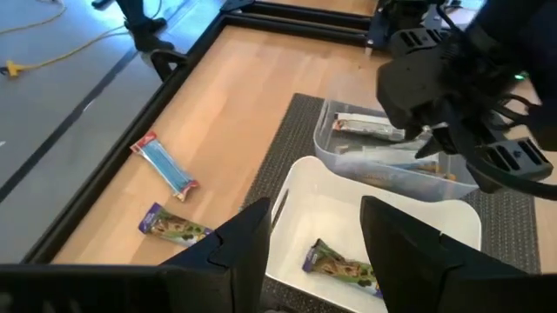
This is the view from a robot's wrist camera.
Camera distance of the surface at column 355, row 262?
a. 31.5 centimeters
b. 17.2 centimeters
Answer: a.
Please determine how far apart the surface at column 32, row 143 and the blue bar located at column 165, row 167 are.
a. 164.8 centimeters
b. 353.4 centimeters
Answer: a.
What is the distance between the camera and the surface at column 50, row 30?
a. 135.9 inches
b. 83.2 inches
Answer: b.
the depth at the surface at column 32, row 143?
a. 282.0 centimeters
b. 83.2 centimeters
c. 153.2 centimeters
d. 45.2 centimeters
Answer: c.
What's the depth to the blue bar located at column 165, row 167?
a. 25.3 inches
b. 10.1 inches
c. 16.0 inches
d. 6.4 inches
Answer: c.
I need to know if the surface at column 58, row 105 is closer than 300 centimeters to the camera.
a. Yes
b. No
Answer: a.
